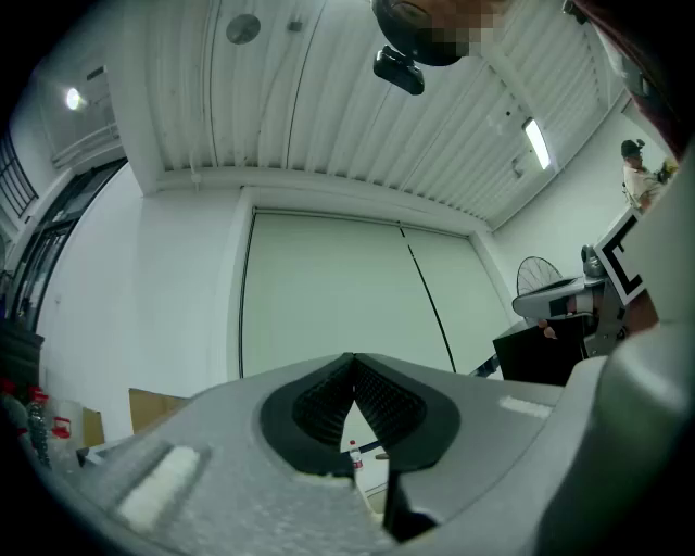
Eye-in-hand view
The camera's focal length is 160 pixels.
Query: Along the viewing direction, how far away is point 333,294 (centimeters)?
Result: 129.5 centimeters
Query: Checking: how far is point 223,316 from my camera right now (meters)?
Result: 0.783 meters
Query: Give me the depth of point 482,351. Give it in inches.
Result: 59.9 inches
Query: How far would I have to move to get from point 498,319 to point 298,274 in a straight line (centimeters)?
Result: 281.8 centimeters
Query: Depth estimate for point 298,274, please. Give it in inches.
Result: 50.4 inches
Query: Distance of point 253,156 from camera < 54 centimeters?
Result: No
